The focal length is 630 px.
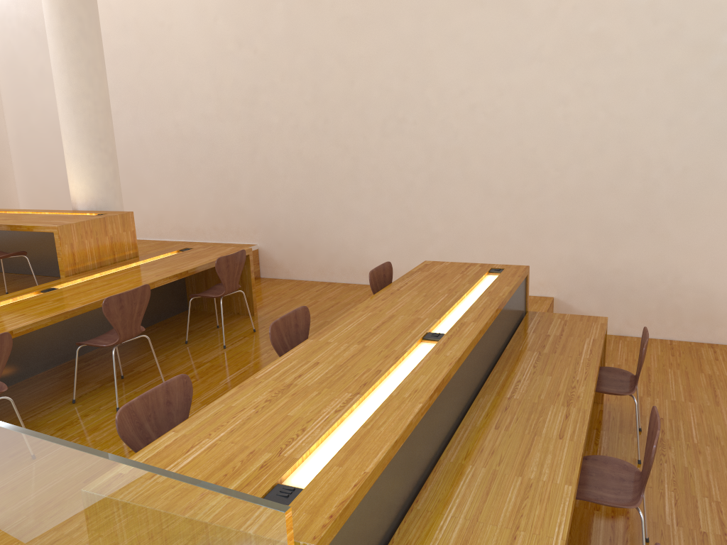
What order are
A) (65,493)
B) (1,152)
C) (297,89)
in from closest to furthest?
(65,493)
(297,89)
(1,152)

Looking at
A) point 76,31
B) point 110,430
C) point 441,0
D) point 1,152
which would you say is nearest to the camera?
point 110,430

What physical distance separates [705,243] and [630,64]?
1.58 meters

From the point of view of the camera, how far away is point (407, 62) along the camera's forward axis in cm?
581

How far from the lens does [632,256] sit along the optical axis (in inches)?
213

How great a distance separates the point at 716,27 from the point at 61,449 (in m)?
5.23

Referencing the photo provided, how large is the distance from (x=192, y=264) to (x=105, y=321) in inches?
32.4

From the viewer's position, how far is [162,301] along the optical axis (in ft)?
18.1

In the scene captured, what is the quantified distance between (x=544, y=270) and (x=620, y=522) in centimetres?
301

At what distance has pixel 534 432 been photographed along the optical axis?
2688 mm

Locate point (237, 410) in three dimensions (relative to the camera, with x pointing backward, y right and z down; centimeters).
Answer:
(-230, -46, 50)

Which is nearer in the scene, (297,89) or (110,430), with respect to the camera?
(110,430)

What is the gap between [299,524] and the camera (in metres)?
1.62

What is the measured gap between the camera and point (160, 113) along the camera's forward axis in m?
7.06

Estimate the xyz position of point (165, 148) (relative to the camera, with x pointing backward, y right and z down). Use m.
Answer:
(-7.14, -2.25, -1.40)

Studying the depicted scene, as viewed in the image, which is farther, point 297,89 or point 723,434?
point 297,89

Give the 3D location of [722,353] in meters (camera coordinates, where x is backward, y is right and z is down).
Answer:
(-5.08, 2.89, 0.66)

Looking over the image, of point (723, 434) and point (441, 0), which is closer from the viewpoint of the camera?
point (723, 434)

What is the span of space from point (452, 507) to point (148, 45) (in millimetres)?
6367

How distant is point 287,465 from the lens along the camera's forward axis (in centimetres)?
191

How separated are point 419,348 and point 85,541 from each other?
1.59 metres

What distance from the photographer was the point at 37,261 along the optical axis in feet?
18.9

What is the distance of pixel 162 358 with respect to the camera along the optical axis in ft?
15.1
